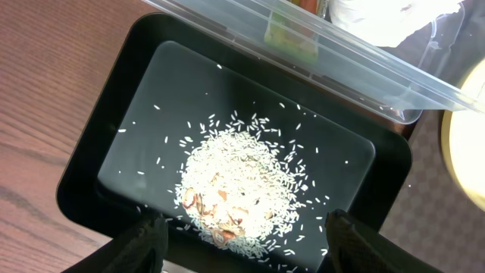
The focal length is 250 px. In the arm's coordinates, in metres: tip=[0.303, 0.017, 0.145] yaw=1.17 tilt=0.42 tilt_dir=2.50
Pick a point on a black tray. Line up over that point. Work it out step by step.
Black tray: at (184, 53)
Going straight down, the gripper lands at: (227, 164)
Error right in the image ~ -0.041 m
Error up in the image ~ 0.107 m
Image right, in the arm's axes = (cos(yaw), sin(yaw)) = (cos(1.17), sin(1.17)) = (0.390, 0.921)
Image up, in the arm's axes = (-sin(yaw), cos(yaw)) = (-0.921, 0.390)
Move = error right * image right + error up * image up = -0.041 * (0.390, 0.921) + 0.107 * (-0.921, 0.390) = (-0.115, 0.004) m
Target = tip + move = (0.303, 0.017) + (-0.115, 0.004) = (0.188, 0.021) m
Distance to move = sqrt((-0.115)**2 + 0.004**2) = 0.115 m
Lined up already (within 0.02 m)? 0.115 >= 0.02, so no
